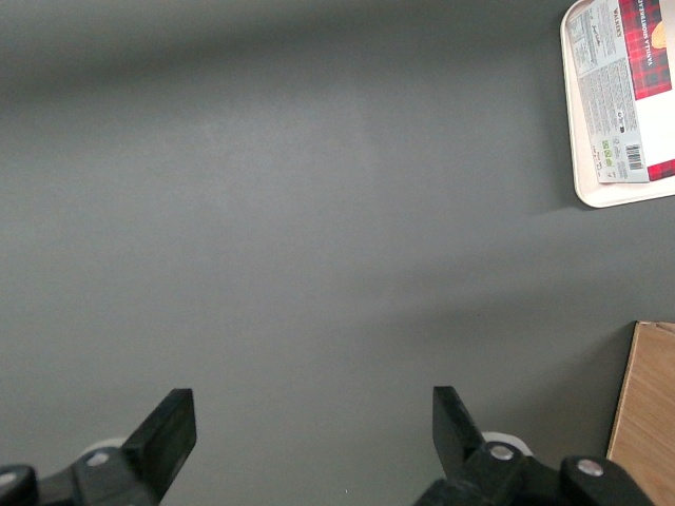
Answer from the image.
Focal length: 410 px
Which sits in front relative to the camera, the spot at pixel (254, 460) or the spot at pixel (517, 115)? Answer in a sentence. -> The spot at pixel (517, 115) is closer to the camera.
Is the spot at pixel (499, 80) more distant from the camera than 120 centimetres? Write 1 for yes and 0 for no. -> 0
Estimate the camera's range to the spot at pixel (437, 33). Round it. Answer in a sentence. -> The spot at pixel (437, 33) sits about 51 centimetres away.
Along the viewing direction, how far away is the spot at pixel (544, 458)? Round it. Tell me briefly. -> 62 centimetres or so.
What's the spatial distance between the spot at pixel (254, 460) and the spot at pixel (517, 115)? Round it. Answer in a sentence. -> I'd say 61 centimetres.
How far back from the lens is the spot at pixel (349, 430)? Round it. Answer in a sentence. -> That's 60 centimetres.
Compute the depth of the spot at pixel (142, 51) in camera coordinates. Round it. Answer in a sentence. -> Its depth is about 53 centimetres.
